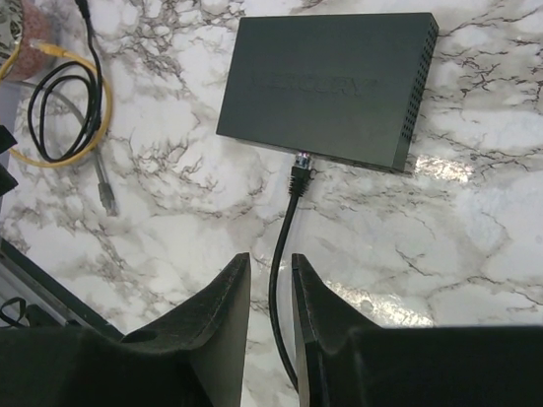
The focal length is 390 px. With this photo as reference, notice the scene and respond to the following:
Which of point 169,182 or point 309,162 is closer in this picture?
point 309,162

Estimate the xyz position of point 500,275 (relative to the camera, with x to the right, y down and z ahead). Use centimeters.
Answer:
(14.0, 4.4, 22.8)

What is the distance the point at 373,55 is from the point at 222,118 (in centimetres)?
13.5

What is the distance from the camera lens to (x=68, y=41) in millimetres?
532

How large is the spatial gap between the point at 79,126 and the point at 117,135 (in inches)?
3.38

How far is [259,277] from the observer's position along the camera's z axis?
331 mm

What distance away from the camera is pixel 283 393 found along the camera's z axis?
312mm

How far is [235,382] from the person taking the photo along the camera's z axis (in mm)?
114

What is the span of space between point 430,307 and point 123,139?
1.209 feet

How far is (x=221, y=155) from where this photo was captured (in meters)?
0.363

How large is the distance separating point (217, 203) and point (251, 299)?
0.094 metres

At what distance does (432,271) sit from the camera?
25.1 cm

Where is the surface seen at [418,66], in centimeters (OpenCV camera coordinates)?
(9.2, -8.6, 24.0)

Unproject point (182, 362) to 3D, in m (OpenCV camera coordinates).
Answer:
(-0.014, 0.025, 0.060)

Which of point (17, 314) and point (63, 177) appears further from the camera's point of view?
point (17, 314)

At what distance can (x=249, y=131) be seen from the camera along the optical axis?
0.313m

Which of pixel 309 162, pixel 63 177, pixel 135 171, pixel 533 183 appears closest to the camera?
pixel 533 183

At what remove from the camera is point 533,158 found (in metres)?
0.222

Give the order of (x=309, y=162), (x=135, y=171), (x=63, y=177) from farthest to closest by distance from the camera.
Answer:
(x=63, y=177)
(x=135, y=171)
(x=309, y=162)

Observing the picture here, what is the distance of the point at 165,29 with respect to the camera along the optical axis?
1.371ft

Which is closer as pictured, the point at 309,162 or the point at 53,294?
the point at 309,162

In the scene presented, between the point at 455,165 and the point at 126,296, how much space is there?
1.189 ft

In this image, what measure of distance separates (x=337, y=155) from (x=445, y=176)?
7.3 centimetres
